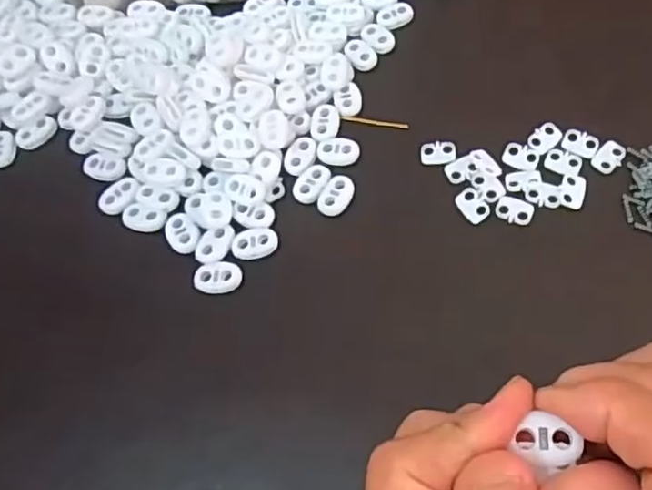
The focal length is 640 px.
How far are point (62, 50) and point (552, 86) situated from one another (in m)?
0.284

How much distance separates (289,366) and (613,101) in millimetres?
217

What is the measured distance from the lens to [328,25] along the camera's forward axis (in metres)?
0.373

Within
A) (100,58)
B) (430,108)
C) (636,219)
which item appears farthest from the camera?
(100,58)

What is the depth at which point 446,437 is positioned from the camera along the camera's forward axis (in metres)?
0.176

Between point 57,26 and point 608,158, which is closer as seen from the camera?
point 608,158

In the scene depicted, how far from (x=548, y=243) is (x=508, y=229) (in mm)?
21

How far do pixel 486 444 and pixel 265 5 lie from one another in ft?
0.994

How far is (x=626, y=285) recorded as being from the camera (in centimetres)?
28.8

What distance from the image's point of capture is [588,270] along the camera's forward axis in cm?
29.6

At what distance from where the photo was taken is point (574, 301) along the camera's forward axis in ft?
0.970

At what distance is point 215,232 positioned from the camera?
1.110 feet

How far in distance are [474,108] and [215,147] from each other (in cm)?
14.1

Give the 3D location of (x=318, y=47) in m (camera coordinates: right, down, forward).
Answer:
(-0.003, -0.113, 0.366)

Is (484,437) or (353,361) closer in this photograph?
(484,437)

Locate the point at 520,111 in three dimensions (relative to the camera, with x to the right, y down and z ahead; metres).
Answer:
(0.106, -0.073, 0.332)

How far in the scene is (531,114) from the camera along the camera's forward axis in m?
0.329

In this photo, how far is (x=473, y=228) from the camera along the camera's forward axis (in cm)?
31.3

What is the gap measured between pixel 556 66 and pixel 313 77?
0.139m

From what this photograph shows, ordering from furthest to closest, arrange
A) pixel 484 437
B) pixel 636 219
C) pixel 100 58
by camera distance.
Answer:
pixel 100 58 → pixel 636 219 → pixel 484 437

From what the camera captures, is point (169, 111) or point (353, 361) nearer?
point (353, 361)

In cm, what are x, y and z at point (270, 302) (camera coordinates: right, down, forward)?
(-2.5, 2.7, 32.3)

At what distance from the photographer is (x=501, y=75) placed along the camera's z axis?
1.139 feet
